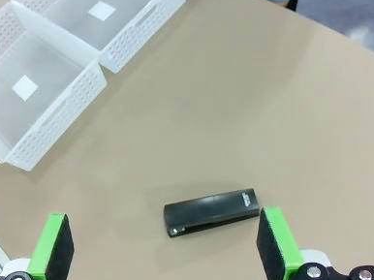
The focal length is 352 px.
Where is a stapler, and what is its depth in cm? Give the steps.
Position in the image: (213, 212)
Endpoints: (164, 222), (257, 203)
Apparent span = sqrt((257 - 164)^2 + (222 - 203)^2) = 95 px
True span ≈ 11.3 cm
Distance = focal length * true span / apparent span = 352 * 11.3 / 95 = 41.9 cm
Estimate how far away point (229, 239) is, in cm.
42.1
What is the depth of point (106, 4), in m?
0.662
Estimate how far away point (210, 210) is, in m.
0.404
